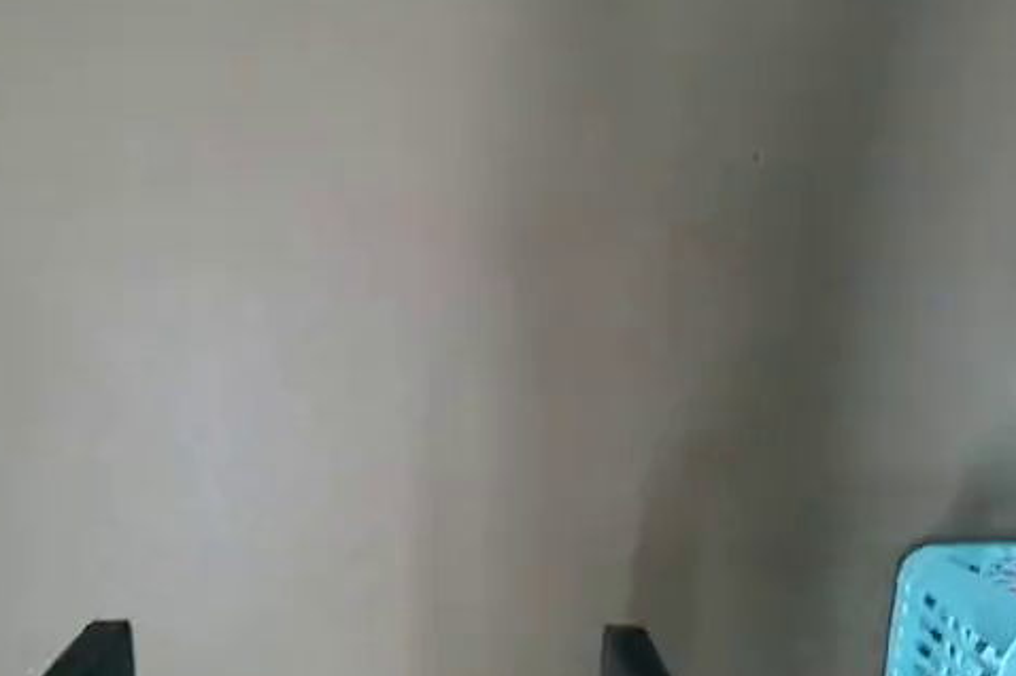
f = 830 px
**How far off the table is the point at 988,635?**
123 millimeters

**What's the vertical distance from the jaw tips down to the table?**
470 millimeters

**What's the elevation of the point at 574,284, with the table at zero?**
0 millimeters

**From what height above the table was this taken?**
614 millimeters

